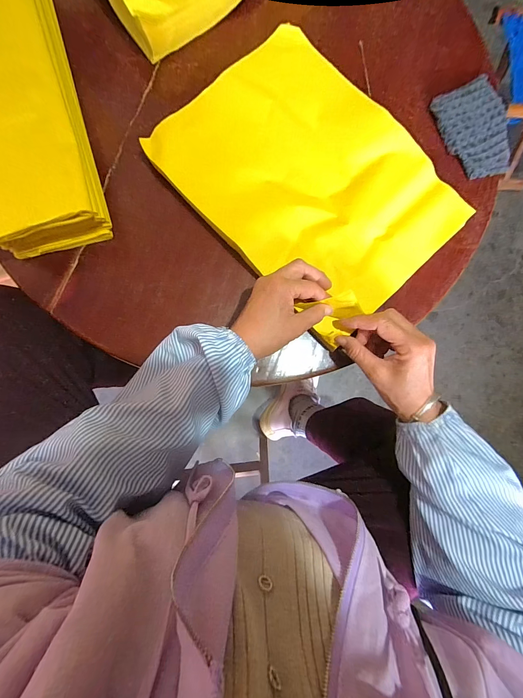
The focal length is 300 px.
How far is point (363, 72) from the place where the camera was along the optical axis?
43.2 centimetres

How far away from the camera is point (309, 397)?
76.9 cm

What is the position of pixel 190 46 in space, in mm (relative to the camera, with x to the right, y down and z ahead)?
(-99, -417, 412)

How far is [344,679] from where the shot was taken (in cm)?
17.7

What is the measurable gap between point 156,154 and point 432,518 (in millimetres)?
519

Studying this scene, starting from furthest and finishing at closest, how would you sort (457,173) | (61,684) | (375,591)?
(457,173) > (375,591) > (61,684)

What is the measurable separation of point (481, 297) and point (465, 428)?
2.787ft

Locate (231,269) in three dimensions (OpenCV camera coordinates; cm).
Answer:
(-4.0, -10.5, 39.6)

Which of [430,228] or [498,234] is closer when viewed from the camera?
[430,228]

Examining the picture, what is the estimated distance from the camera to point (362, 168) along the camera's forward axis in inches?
15.47

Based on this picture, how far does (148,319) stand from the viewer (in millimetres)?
385

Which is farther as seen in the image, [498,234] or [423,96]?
[498,234]

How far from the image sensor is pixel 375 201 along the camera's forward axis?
0.388 meters

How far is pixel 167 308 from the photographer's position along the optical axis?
0.388m

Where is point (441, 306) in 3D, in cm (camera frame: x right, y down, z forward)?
(57.8, -13.7, 95.8)

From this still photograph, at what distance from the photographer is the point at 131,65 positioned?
0.403 metres

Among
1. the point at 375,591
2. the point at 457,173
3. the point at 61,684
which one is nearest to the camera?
the point at 61,684

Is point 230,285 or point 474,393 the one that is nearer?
point 230,285

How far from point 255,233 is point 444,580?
0.430 meters

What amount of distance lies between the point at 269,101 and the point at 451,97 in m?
0.263

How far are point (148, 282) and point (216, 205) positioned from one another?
5.11 inches

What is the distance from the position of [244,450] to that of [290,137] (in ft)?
2.450

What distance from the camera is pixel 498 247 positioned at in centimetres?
101.2
